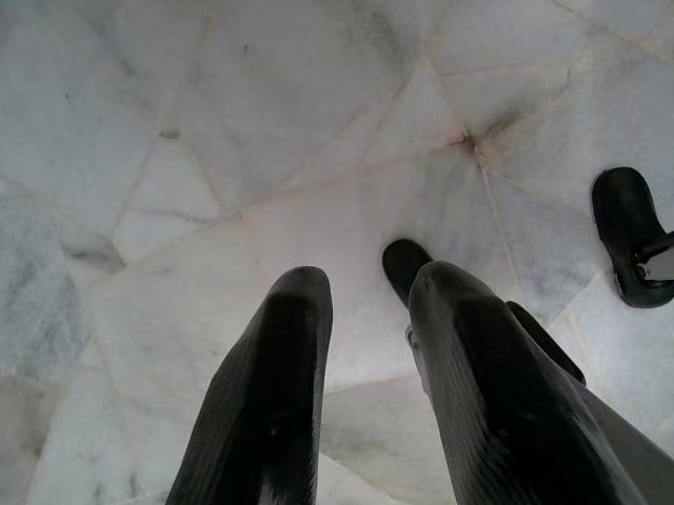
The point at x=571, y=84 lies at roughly 0.606 metres from the camera.
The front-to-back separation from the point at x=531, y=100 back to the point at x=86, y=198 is 0.128 metres.
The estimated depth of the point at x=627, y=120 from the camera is 0.599 metres.
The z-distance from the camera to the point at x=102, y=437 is 0.786 metres.
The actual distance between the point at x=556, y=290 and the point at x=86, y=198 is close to 0.784 metres.
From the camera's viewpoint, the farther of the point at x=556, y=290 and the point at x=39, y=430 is the point at x=39, y=430.
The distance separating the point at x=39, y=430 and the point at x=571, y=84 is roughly 1.082 metres.
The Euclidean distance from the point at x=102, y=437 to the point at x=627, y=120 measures 1.011 metres.
